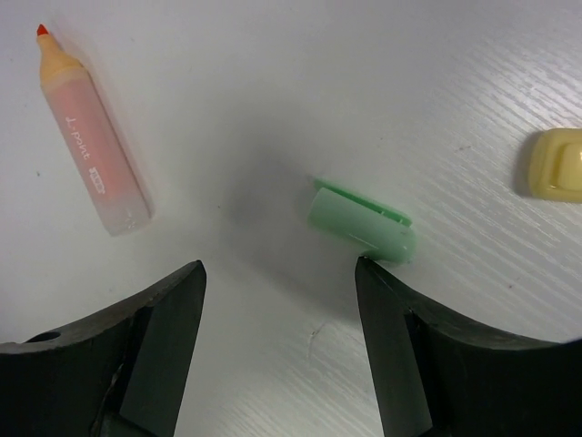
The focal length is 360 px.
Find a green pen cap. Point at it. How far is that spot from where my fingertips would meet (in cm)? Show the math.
Where the fingertips would meet: pixel (280, 267), depth ≈ 14.9 cm
Green pen cap: pixel (364, 223), depth ≈ 14.3 cm
Ahead = object depth − fingertip depth = 14.3 − 14.9 = -0.6 cm
Right of the fingertips ≈ 3.4 cm
Down from the fingertips ≈ -1.8 cm
Total distance = √(ahead² + right² + down²) = √((-0.6)² + 3.4² + (-1.8)²) = 3.9 cm
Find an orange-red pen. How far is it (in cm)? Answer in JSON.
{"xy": [91, 146], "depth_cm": 16.3}
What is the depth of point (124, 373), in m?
0.080
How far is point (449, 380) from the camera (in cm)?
6.3
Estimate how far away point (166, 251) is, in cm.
17.6
